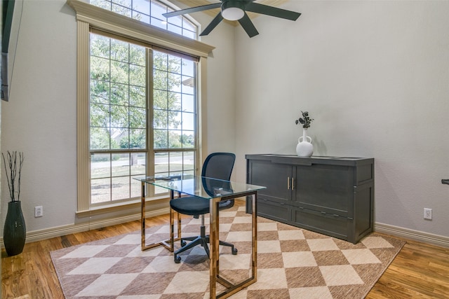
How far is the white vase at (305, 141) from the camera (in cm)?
340.0
